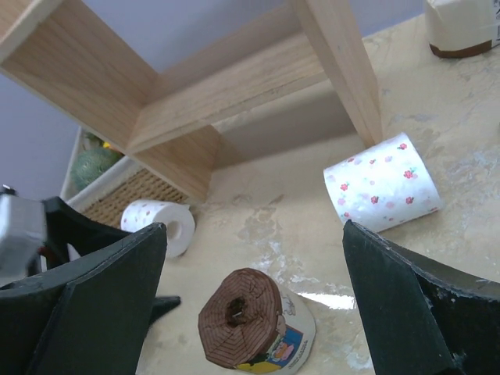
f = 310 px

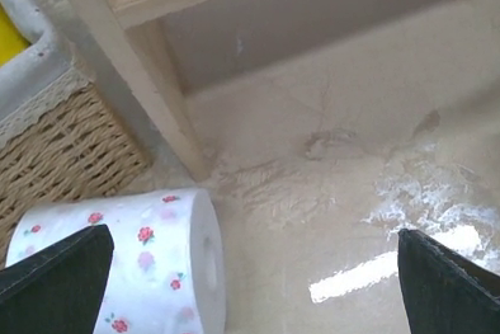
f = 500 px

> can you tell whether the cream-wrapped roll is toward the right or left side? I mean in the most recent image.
Left
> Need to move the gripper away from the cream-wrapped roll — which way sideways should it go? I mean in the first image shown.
Left
